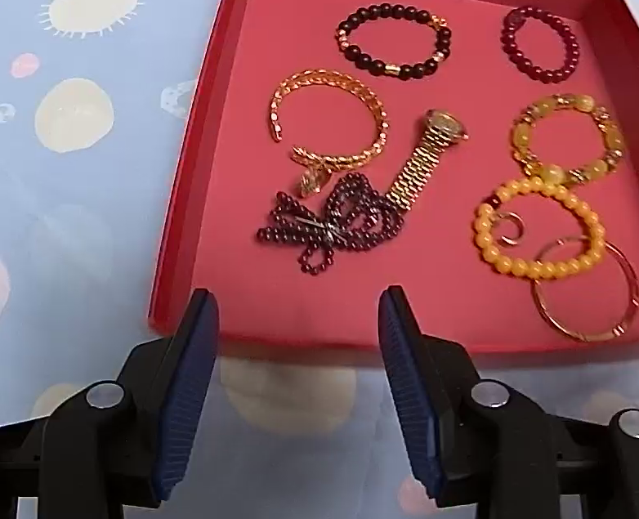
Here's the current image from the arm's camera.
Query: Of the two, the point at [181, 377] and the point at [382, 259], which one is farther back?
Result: The point at [382, 259].
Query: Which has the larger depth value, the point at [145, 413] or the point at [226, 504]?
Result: The point at [226, 504].
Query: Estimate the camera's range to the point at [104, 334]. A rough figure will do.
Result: 192 mm.
